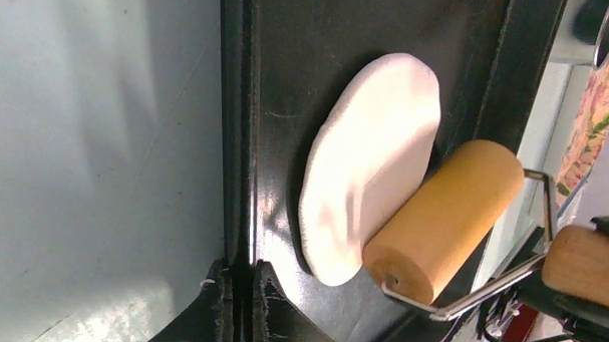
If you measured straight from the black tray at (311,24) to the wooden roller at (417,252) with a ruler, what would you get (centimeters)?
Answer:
They're about 11.0cm apart.
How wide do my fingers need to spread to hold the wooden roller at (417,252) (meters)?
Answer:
Close to 0.038m.
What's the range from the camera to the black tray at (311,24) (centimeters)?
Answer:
It's about 13.9cm away.
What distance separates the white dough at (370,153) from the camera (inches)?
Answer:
That's 7.2in.
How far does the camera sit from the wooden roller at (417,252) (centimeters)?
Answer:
19.3cm or so.
